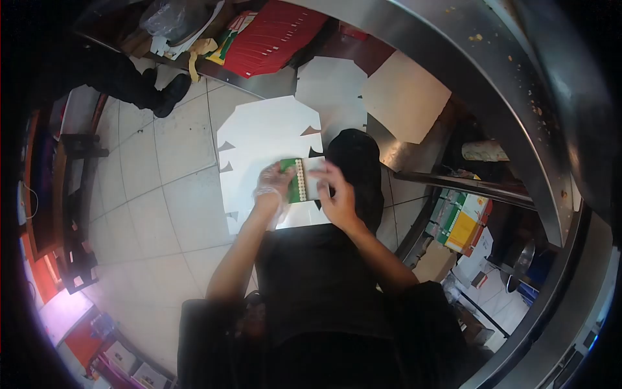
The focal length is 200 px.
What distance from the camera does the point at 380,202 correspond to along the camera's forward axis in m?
0.59

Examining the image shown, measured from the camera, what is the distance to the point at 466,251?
72.7 cm

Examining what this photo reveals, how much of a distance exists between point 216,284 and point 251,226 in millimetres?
153

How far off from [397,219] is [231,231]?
2.586 ft

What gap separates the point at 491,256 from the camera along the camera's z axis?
86.1cm

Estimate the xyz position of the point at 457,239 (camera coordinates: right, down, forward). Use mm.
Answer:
(599, 164, 718)

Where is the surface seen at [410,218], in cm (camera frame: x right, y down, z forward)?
(46.3, 8.4, 96.0)

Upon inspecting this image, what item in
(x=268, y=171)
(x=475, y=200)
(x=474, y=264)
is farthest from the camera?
(x=474, y=264)

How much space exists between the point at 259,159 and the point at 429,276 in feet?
2.81

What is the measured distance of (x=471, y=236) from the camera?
0.72 meters

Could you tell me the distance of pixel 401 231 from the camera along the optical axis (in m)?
0.97

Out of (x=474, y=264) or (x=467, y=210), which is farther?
(x=474, y=264)

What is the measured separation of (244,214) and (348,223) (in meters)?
0.26

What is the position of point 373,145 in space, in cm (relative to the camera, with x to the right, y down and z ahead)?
(17.0, -18.4, 61.5)

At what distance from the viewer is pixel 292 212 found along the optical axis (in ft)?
1.60

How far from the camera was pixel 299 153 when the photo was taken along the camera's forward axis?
484 mm

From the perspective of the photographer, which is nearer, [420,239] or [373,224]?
[373,224]

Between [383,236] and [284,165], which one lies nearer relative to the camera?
[284,165]

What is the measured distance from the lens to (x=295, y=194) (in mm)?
470

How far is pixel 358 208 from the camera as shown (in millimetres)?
560

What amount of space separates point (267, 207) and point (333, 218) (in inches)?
5.58

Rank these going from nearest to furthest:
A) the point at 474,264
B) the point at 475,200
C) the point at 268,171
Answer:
the point at 268,171 → the point at 475,200 → the point at 474,264

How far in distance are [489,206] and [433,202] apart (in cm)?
31.7
